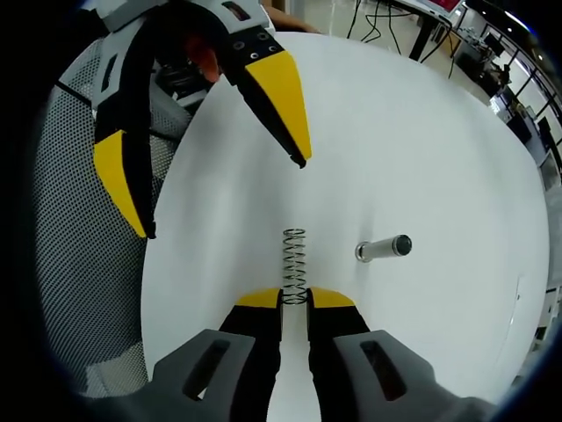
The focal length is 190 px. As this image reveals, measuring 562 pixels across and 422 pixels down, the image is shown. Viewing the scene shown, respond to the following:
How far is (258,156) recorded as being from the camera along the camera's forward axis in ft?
0.544

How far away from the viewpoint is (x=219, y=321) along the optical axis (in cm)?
12.4

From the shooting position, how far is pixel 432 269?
133mm

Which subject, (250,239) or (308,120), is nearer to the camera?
(250,239)

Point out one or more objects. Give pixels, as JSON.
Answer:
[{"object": "thin wire-coil spring", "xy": [294, 258]}]

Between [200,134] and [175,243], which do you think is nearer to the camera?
[175,243]

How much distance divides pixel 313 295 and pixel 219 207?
10.4 centimetres

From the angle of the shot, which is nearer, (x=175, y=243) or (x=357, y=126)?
(x=175, y=243)

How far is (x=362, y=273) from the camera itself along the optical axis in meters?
0.135

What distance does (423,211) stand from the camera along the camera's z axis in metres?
0.149

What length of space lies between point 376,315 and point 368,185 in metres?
0.114

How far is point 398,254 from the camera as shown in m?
0.084

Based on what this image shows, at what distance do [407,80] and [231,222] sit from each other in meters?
0.354

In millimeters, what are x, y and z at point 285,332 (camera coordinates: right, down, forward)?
(-2, 97, 122)

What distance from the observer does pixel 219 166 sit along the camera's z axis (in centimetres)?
16.3

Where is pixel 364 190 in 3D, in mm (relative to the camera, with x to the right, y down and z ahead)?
(68, -16, 156)

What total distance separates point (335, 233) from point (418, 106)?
0.771ft

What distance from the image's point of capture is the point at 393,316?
122mm
